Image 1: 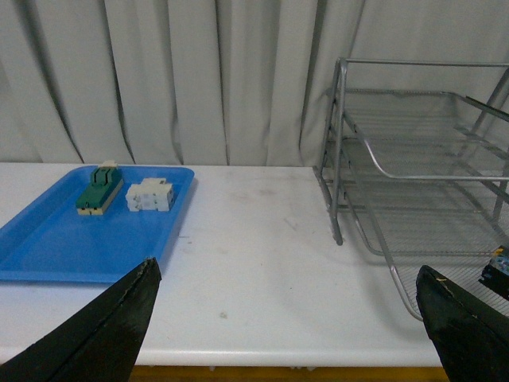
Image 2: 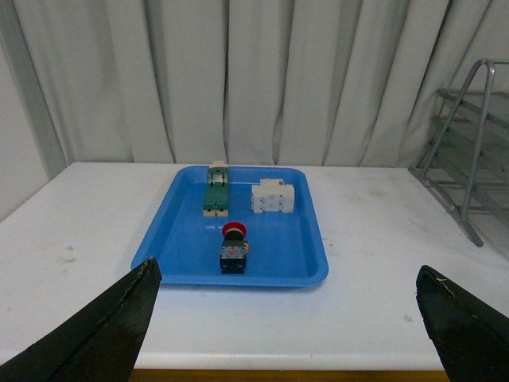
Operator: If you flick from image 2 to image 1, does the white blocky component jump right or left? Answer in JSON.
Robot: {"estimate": "left"}
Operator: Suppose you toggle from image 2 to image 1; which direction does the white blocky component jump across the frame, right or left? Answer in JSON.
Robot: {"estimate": "left"}
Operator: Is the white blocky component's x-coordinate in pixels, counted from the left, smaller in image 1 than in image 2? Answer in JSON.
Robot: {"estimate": "yes"}
